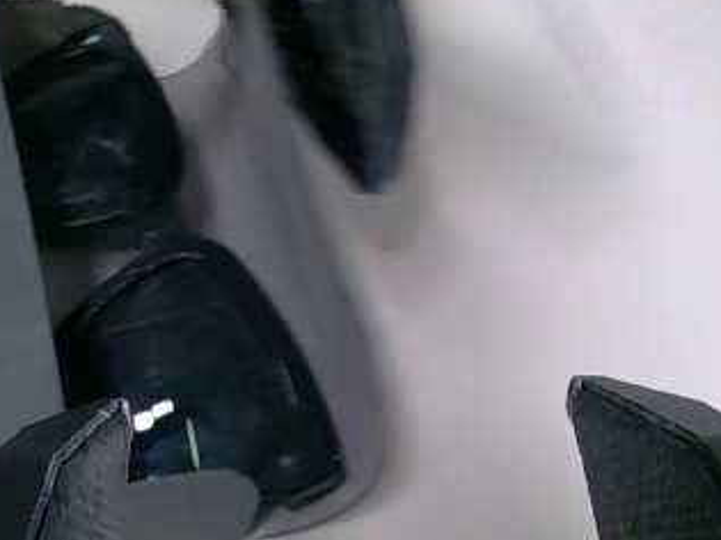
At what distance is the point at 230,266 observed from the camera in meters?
0.191

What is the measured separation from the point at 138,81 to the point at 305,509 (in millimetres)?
112

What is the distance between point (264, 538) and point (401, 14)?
0.371ft

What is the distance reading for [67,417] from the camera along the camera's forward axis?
0.087m

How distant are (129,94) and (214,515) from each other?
0.347 feet

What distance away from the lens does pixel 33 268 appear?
165mm

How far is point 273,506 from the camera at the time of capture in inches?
6.84

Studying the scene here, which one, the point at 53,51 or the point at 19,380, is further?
the point at 53,51

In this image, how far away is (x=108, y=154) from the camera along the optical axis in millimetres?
212

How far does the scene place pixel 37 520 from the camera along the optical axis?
0.067 meters

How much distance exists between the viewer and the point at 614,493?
93 millimetres

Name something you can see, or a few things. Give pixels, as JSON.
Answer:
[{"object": "glasses", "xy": [195, 374]}]

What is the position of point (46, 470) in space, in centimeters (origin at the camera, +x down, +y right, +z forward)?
(1.7, -2.6, 7.2)

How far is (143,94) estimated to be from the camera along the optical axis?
8.69 inches

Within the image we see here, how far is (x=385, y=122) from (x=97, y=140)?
6.9 cm

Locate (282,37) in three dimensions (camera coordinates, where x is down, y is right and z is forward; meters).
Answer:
(-0.049, -0.017, 0.198)
